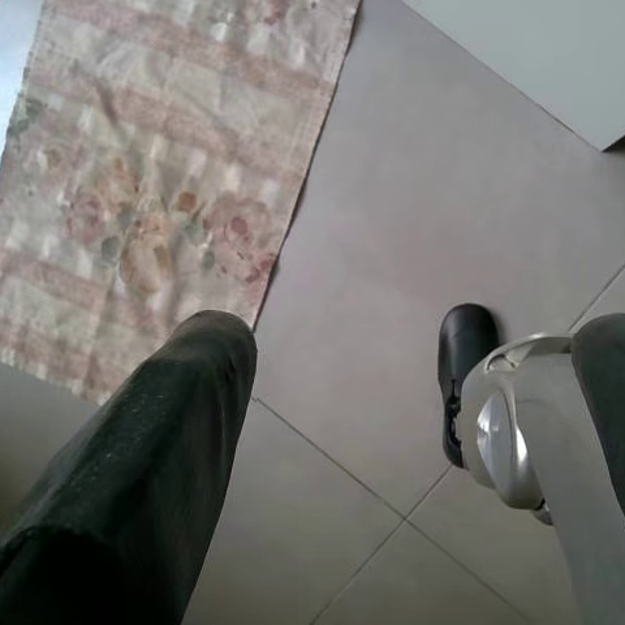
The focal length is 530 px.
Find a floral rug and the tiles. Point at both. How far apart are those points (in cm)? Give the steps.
Floral rug: at (162, 169), depth ≈ 64.9 cm
Tiles: at (395, 197), depth ≈ 62.7 cm
Gap across the image ≈ 28.9 cm
Depth gap = 64.9 - 62.7 = 2.2 cm
Distance = sqrt(gap across the image^2 + depth gap^2) = sqrt(28.9^2 + 2.2^2) = 29.0 cm
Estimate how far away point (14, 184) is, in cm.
67.2
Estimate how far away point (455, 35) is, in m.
0.588
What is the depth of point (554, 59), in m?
0.476
